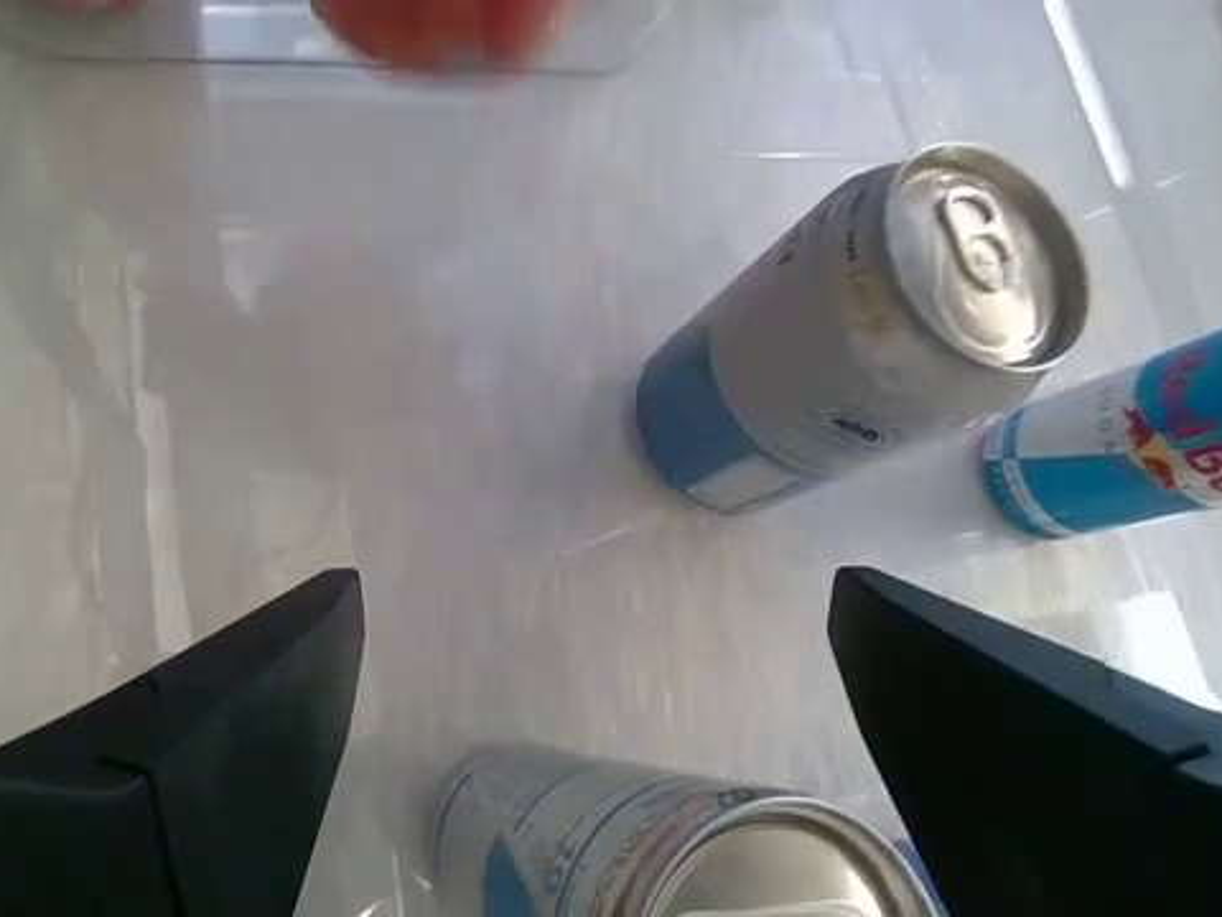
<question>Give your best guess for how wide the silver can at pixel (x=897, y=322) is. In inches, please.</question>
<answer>2.3 inches</answer>
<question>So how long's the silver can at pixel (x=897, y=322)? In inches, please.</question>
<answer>4.9 inches</answer>
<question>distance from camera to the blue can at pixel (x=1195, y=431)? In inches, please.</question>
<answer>9.5 inches</answer>
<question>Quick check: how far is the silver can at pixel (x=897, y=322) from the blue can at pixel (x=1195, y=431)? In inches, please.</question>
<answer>5.6 inches</answer>
